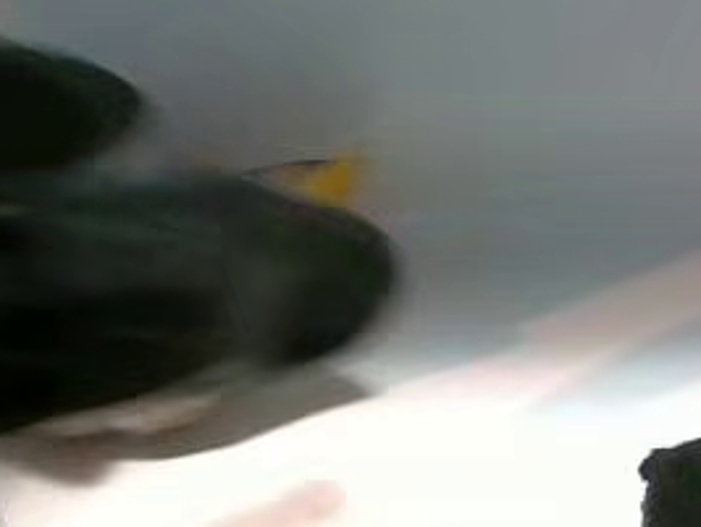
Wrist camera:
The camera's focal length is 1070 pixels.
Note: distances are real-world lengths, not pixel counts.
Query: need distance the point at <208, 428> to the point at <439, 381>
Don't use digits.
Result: Sixty-seven millimetres.
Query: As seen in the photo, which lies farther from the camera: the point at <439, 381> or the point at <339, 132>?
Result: The point at <339, 132>.
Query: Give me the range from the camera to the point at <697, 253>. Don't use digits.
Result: Three hundred fifty-one millimetres.
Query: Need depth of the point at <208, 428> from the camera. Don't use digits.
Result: Two hundred ninety-five millimetres.
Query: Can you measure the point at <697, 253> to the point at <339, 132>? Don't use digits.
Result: One hundred twenty millimetres.
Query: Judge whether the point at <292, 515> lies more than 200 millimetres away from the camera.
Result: Yes.
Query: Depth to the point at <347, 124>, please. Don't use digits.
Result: Three hundred sixty-five millimetres.
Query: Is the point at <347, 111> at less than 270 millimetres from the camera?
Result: No.
